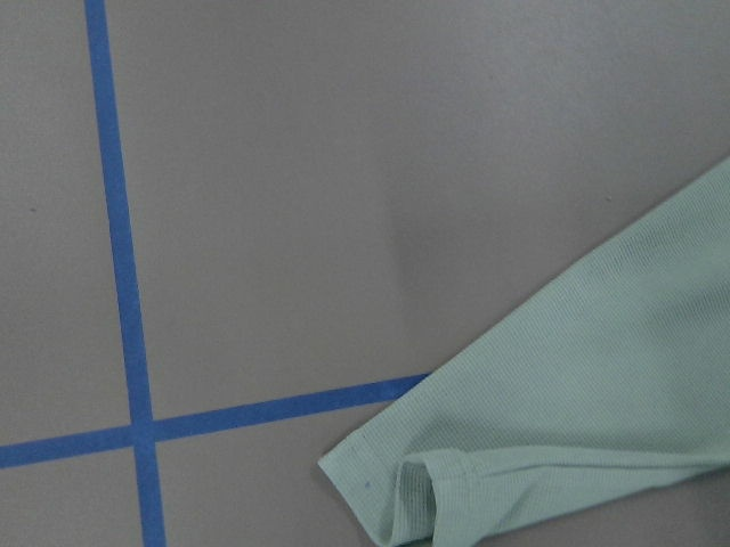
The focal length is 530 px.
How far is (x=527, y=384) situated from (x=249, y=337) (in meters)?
0.15

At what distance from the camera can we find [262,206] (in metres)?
0.28

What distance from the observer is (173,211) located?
277 mm

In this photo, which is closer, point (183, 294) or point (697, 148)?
point (183, 294)

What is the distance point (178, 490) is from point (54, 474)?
0.06m

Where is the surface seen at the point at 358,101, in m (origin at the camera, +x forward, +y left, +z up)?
(0.297, 0.004, 0.098)

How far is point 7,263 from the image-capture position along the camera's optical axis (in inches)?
10.42

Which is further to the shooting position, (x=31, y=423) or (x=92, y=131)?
(x=92, y=131)

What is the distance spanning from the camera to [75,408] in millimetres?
259

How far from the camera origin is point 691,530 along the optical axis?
282 mm

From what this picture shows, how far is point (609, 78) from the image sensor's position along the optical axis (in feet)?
1.04

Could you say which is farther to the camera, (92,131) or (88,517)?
(92,131)

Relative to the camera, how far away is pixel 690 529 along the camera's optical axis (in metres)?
0.28

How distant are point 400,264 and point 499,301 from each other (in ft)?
0.19

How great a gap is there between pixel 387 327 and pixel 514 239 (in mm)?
87

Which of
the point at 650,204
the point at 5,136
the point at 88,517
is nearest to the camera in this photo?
the point at 88,517

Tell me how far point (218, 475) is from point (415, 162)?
0.19m

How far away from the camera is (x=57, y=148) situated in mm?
275

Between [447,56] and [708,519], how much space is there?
294 mm

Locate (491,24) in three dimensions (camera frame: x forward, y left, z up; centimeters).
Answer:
(31.3, -7.4, 14.9)

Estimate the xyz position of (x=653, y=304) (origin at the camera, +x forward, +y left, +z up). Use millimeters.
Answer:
(293, -159, -16)

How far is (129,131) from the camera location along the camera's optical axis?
28.0 centimetres

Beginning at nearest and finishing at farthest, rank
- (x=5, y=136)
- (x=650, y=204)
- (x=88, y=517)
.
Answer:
(x=88, y=517) < (x=5, y=136) < (x=650, y=204)
